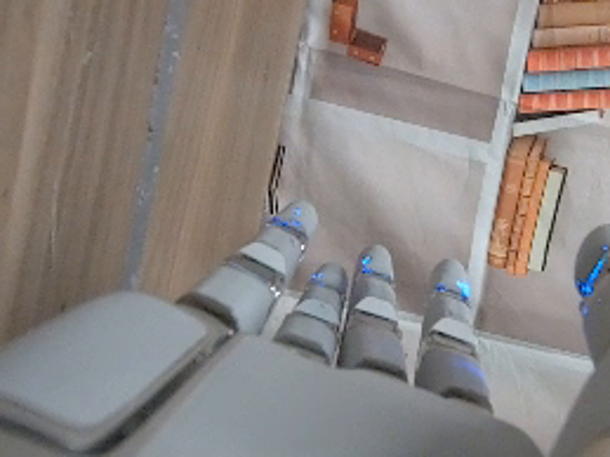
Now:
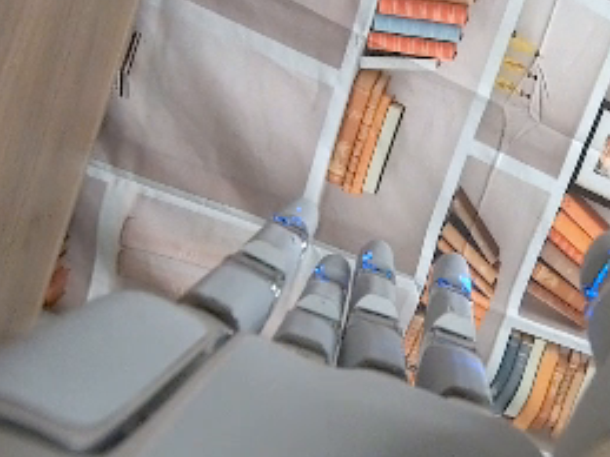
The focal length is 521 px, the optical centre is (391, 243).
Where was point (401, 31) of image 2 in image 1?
[555, 87]
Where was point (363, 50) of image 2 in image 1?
[515, 116]
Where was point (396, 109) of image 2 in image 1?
[557, 173]
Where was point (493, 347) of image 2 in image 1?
out of view
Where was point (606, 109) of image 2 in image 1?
out of view
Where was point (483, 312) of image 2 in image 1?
out of view
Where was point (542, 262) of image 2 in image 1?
out of view
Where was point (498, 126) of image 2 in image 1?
out of view
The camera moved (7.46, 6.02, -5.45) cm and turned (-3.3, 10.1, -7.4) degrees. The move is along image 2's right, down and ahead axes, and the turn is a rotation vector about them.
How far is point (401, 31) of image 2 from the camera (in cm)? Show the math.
Match in image 1: (555, 87)
Lens distortion: small, but non-square pixels can throw off triangulation
Depth by eye ≈ 56.3 cm
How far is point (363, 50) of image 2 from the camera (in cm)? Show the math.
Match in image 1: (515, 116)
Lens distortion: small, but non-square pixels can throw off triangulation
Depth by eye ≈ 56.0 cm
